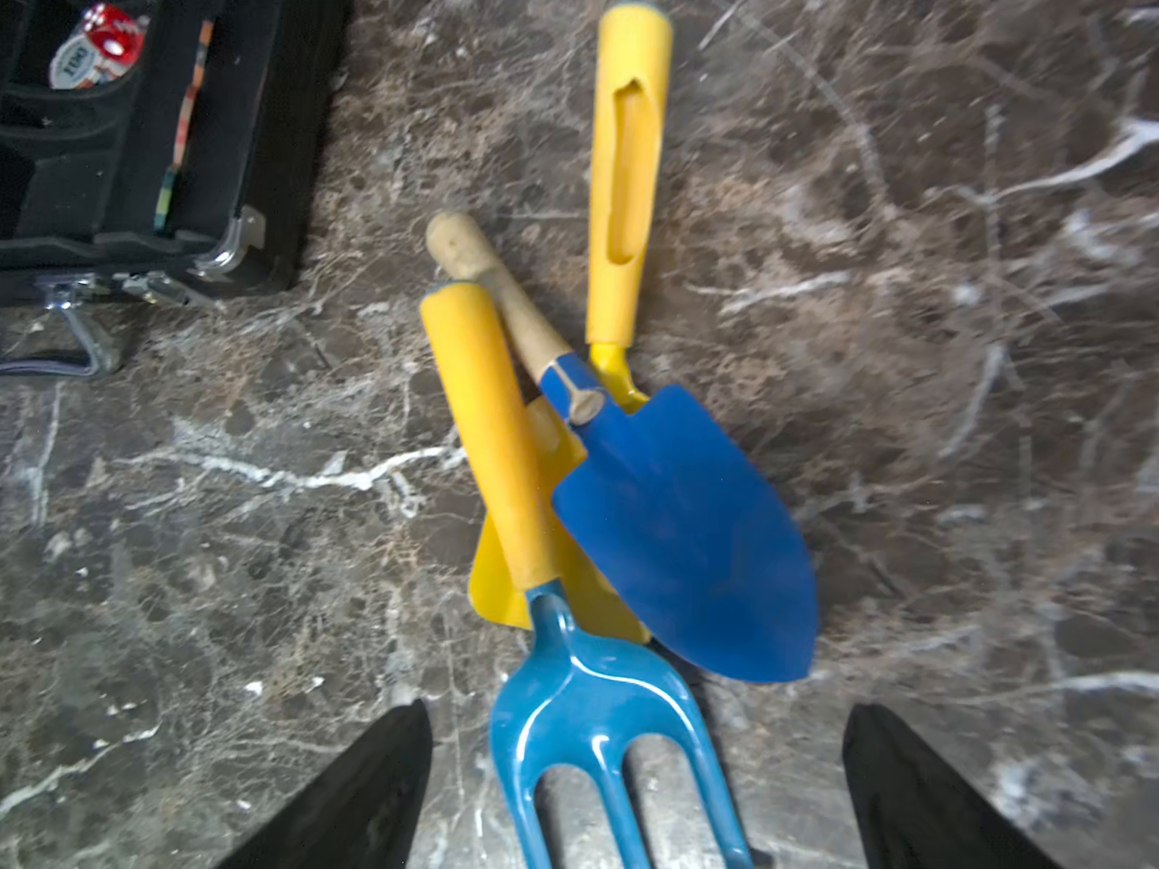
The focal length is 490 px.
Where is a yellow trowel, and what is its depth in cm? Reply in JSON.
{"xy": [625, 174], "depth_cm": 17.0}
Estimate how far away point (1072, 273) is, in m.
0.170
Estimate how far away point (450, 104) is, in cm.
24.0
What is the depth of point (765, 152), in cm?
20.2
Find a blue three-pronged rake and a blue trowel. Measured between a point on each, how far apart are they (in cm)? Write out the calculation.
Blue three-pronged rake: pixel (590, 699), depth: about 16.0 cm
Blue trowel: pixel (687, 541), depth: about 16.0 cm
Offset in the image plane: about 5.8 cm
Depth offset = 16.0 - 16.0 = 0.0 cm
Straight-line distance = sqrt(offset in the image plane^2 + depth offset^2) = sqrt(5.8^2 + 0.0^2) = 5.8 cm
